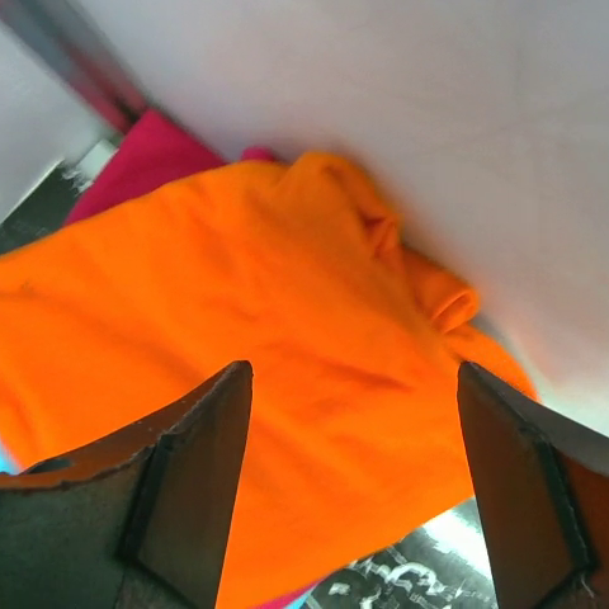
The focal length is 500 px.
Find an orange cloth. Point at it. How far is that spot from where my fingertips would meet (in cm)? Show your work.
Where the fingertips would meet: pixel (353, 374), depth ≈ 14.9 cm
Orange cloth: pixel (355, 400), depth ≈ 22.5 cm
Forward = object depth − fingertip depth = 22.5 − 14.9 = 7.6 cm
Right of the fingertips ≈ 0.0 cm
Down from the fingertips ≈ 2.2 cm
Distance = √(forward² + right² + down²) = √(7.6² + 0.0² + 2.2²) = 7.9 cm
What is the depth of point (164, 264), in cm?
22.4
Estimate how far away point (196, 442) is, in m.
0.098
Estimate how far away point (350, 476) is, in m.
0.228
